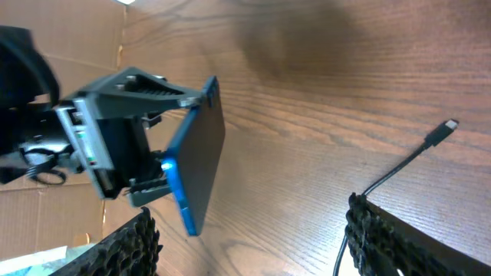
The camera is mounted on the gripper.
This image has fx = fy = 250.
### What's the distance from the claw tips to the connector at pixel (x=447, y=126) in millimetres? Answer in JSON.
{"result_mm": 252}

